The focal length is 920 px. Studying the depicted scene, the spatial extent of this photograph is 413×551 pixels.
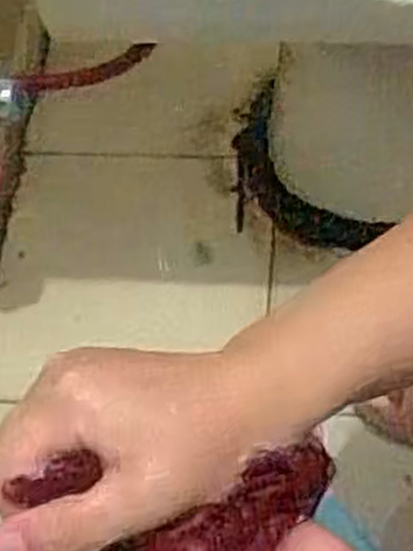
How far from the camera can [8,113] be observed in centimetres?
73.1

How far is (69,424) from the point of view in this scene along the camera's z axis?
13.05 inches

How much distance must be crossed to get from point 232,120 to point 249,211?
0.464 feet

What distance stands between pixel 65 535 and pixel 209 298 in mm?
660

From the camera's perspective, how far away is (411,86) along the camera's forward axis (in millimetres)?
664

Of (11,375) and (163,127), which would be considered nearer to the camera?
(11,375)

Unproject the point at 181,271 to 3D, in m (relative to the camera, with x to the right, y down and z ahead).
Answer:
(-0.026, -0.005, 0.998)

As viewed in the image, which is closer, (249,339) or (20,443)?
(20,443)

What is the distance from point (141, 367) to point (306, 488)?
0.269 feet

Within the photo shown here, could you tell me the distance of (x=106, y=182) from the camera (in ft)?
3.593

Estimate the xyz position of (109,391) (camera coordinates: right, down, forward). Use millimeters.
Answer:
(-35, 41, 337)

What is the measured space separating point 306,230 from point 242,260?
0.077m

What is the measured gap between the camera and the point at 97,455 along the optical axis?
0.332 m

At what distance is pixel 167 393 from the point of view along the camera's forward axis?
0.345m

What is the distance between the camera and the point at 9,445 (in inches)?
13.25

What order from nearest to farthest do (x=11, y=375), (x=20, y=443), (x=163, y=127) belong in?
(x=20, y=443)
(x=11, y=375)
(x=163, y=127)

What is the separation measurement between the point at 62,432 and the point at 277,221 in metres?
0.688

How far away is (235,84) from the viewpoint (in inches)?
42.08

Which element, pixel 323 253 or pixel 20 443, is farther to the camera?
pixel 323 253

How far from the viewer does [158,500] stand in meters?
0.336

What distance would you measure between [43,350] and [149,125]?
0.295 m

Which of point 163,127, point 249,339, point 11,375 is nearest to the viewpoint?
point 249,339

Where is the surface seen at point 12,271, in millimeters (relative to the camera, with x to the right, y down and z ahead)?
(-211, -5, 1025)
